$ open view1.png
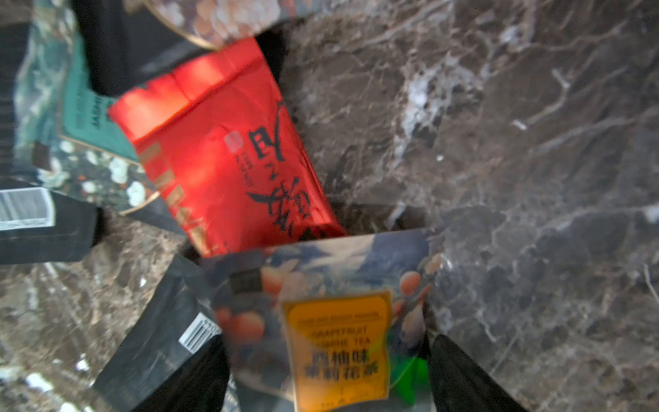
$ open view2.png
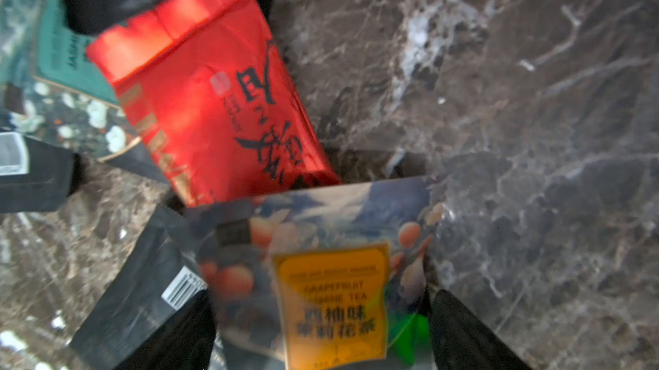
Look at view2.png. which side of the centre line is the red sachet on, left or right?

Left.

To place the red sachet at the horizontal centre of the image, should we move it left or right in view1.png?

Right.

